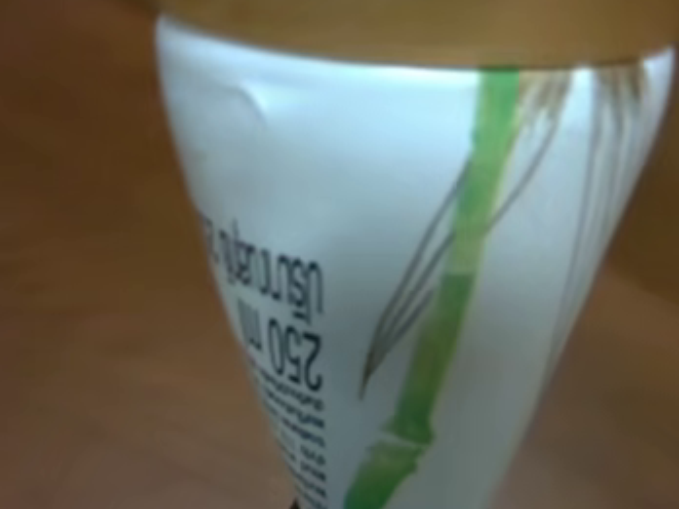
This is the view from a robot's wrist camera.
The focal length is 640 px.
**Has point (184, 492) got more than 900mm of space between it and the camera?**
No.

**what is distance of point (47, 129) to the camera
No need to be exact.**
526mm.

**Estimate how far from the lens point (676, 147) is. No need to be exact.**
394mm.

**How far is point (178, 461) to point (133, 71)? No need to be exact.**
341mm.

